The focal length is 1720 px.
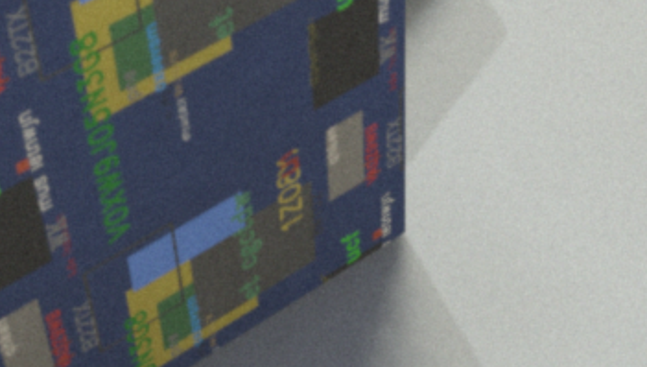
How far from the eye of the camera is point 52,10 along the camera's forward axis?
0.969ft

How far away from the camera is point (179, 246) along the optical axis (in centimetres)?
36.1

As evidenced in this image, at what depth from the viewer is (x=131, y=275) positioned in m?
0.356

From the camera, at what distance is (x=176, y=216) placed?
0.354 m

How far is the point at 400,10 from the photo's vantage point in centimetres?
35.9

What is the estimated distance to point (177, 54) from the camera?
1.060 ft
